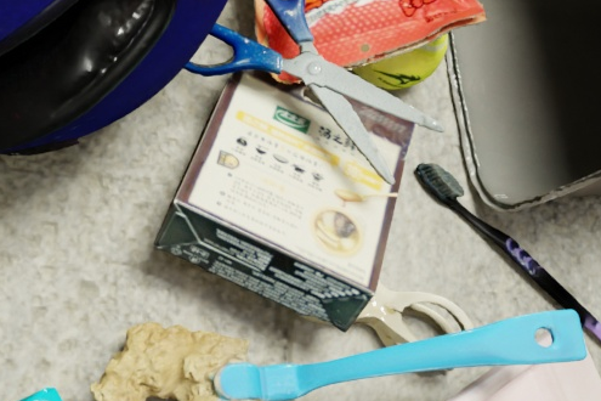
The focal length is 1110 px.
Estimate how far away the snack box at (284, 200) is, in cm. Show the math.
Opposite edges: (190, 157), (389, 235)
Real span ≈ 11.7 cm
Span in pixels = √((389 − 190)² + (235 − 157)²) = 214 px
Distance = focal length × real span ÷ span in pixels = 1110 × 11.7 ÷ 214 = 60.7 cm
